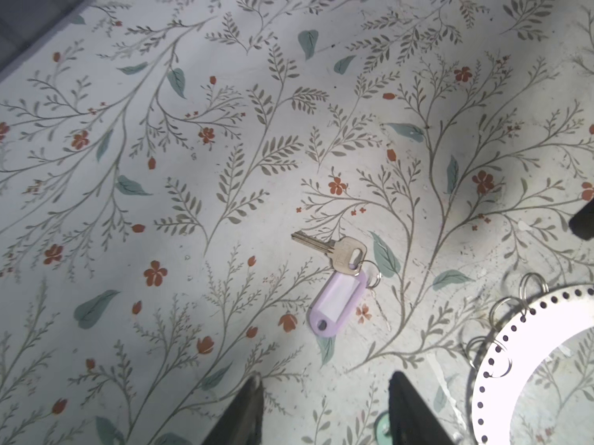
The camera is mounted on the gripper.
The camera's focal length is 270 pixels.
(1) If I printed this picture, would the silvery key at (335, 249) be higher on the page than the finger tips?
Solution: Yes.
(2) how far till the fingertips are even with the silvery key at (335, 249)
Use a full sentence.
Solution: In the gripper's forward direction, the gap from the tips to the silvery key at (335, 249) measures 99 mm.
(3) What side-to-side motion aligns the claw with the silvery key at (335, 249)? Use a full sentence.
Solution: Compared with the fingertips, the silvery key at (335, 249) sits off to the side by 10 mm to the right.
